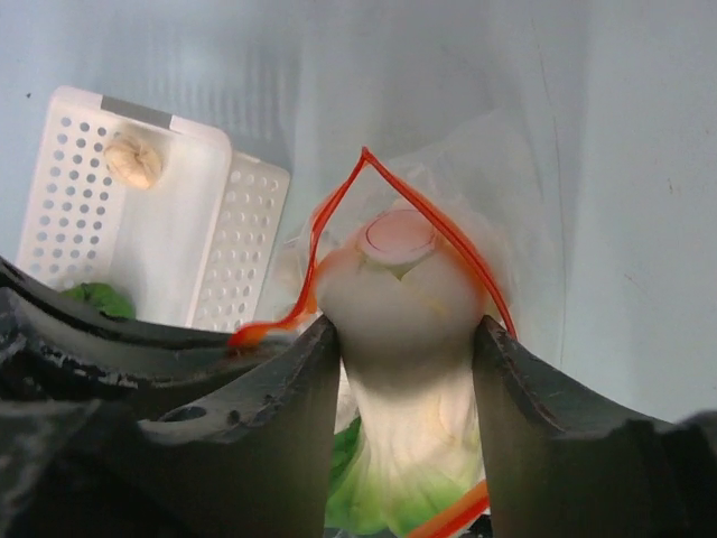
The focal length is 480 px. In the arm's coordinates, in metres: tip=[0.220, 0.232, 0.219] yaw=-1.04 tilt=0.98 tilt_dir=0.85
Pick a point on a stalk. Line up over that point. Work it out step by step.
Stalk: pixel (408, 319)
Going straight down, the gripper lands at: (408, 326)
Error right in the picture ≈ 0.009 m
Error up in the picture ≈ 0.003 m
Picture right, in the arm's axes = (cos(yaw), sin(yaw)) = (cos(-1.04), sin(-1.04)) = (0.506, -0.862)
Picture up, in the arm's axes = (-sin(yaw), cos(yaw)) = (0.862, 0.506)
Move = error right * picture right + error up * picture up = 0.009 * (0.506, -0.862) + 0.003 * (0.862, 0.506) = (0.007, -0.006) m
Target = tip + move = (0.220, 0.232) + (0.007, -0.006) = (0.227, 0.226) m
Length of the move = sqrt(0.007^2 + (-0.006)^2) = 0.009 m
Already lined up (within 0.02 m)? 0.009 < 0.02, so yes
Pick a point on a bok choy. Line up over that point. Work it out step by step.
Bok choy: pixel (397, 286)
Going straight down, the gripper lands at: (408, 326)
Error right in the picture ≈ 0.005 m, after correcting for the viewing angle (in raw pixels, the point is left of the landing spot)
Error up in the picture ≈ 0.012 m
Picture right, in the arm's axes = (cos(yaw), sin(yaw)) = (cos(-1.04), sin(-1.04)) = (0.506, -0.862)
Picture up, in the arm's axes = (-sin(yaw), cos(yaw)) = (0.862, 0.506)
Move = error right * picture right + error up * picture up = 0.005 * (0.506, -0.862) + 0.012 * (0.862, 0.506) = (0.013, 0.002) m
Target = tip + move = (0.220, 0.232) + (0.013, 0.002) = (0.233, 0.234) m
Length of the move = sqrt(0.013^2 + 0.002^2) = 0.013 m
Already lined up (within 0.02 m)? 0.013 < 0.02, so yes
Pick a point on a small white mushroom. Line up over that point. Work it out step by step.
Small white mushroom: pixel (134, 160)
Going straight down, the gripper lands at: (408, 326)
Error right in the picture ≈ -0.344 m
Error up in the picture ≈ 0.123 m
Picture right, in the arm's axes = (cos(yaw), sin(yaw)) = (cos(-1.04), sin(-1.04)) = (0.506, -0.862)
Picture up, in the arm's axes = (-sin(yaw), cos(yaw)) = (0.862, 0.506)
Move = error right * picture right + error up * picture up = -0.344 * (0.506, -0.862) + 0.123 * (0.862, 0.506) = (-0.068, 0.359) m
Target = tip + move = (0.220, 0.232) + (-0.068, 0.359) = (0.152, 0.591) m
Length of the move = sqrt((-0.068)^2 + 0.359^2) = 0.365 m
Already lined up (within 0.02 m)? 0.365 >= 0.02, so no
